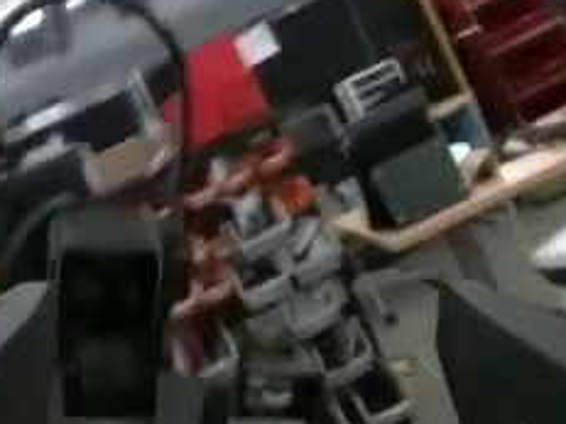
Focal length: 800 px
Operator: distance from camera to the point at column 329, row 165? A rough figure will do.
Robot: Somewhere near 248 cm.
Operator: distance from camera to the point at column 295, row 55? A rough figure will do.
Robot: Somewhere near 476 cm.
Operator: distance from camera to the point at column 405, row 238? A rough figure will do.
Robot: Somewhere near 222 cm.
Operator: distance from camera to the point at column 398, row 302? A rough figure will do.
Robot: Somewhere near 415 cm.
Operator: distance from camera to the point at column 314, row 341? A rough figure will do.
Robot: Somewhere near 231 cm.
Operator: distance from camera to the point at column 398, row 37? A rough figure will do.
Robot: Somewhere near 486 cm.
